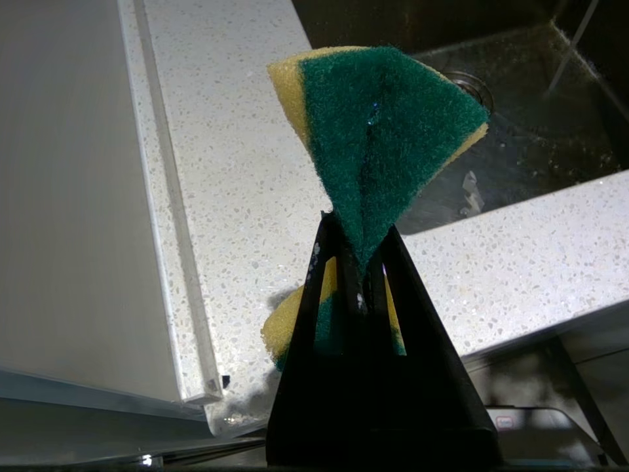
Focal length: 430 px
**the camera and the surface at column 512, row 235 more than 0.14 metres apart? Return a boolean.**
true

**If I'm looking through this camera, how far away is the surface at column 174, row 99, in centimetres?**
~39.5 centimetres

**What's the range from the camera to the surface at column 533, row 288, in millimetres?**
~310 millimetres

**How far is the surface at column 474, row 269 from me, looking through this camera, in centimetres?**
~31.9 centimetres

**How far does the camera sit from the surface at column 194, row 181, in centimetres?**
~35.6 centimetres

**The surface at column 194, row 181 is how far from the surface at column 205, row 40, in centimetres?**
~16.9 centimetres

